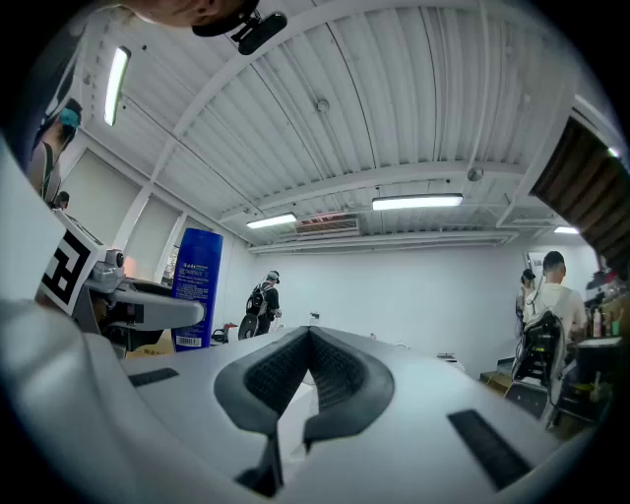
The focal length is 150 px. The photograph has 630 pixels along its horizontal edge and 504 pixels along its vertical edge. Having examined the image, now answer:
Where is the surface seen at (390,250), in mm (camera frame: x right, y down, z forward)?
(1609, -91, 2837)

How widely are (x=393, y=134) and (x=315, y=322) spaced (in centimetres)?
332.8

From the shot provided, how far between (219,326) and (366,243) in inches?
159.25

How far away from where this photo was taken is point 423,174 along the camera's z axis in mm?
1344

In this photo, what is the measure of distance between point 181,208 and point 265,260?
2.583 meters

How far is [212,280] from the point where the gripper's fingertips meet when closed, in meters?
0.124

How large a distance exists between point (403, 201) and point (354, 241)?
4.243ft

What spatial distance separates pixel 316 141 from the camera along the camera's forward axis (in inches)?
58.54

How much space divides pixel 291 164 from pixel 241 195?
0.976m

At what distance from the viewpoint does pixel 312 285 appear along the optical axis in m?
3.346

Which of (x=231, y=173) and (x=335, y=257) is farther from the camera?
(x=335, y=257)

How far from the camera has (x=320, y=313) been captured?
3021mm

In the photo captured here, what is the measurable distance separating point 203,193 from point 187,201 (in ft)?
1.392

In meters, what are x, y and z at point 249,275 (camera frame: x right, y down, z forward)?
(-1.865, 0.608, 4.287)

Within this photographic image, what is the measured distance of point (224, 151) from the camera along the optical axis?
165.4cm

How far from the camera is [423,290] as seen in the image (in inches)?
90.47

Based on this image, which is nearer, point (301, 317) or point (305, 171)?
point (305, 171)

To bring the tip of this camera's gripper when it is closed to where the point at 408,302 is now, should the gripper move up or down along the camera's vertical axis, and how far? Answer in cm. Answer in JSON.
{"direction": "down", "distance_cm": 81.2}

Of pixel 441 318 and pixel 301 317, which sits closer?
pixel 441 318

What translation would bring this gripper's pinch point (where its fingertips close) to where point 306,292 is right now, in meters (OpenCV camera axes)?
(-0.104, 0.814, 3.239)

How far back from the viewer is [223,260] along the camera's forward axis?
11.793 feet

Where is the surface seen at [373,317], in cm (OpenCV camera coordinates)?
(115.7, 116.7, 254.7)

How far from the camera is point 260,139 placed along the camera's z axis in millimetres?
1500

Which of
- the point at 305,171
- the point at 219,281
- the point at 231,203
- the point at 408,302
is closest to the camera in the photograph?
the point at 305,171

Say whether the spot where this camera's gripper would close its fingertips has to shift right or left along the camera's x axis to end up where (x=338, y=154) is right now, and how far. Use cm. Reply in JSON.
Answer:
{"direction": "right", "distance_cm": 33.1}

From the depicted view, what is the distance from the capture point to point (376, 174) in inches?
63.52

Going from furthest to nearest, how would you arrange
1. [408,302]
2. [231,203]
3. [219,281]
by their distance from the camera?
[219,281]
[231,203]
[408,302]
